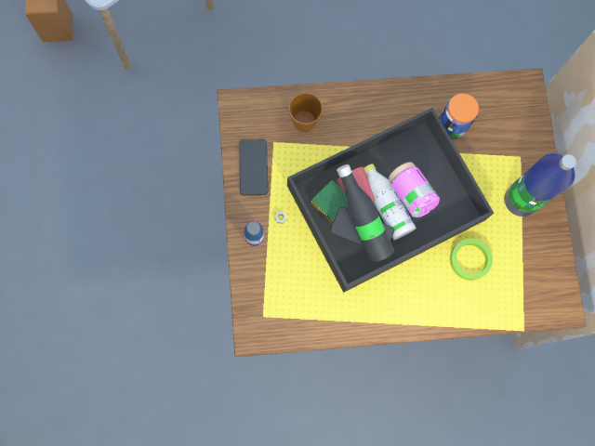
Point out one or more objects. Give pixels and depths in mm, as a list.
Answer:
- jar [414,190]: 1749 mm

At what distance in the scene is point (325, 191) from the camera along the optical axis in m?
1.84

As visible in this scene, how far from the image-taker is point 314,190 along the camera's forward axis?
1878 millimetres

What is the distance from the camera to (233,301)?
5.945 feet

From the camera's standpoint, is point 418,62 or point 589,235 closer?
point 589,235

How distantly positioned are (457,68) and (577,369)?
114.4 centimetres

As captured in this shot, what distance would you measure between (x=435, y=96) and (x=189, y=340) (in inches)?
45.93

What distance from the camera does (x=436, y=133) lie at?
6.222ft

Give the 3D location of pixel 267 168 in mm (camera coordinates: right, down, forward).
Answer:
(-75, -135, 1883)

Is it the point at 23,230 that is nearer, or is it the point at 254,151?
the point at 254,151

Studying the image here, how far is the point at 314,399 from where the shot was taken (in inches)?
98.32

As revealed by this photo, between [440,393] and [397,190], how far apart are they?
1006 mm

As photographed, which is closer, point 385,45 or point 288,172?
point 288,172

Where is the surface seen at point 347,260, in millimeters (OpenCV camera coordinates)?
(121, 91, 1840)

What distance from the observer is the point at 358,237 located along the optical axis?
1801 mm

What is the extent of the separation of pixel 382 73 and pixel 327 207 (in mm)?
1093

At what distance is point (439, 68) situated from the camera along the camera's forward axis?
9.137ft

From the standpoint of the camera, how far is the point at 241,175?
6.156 feet
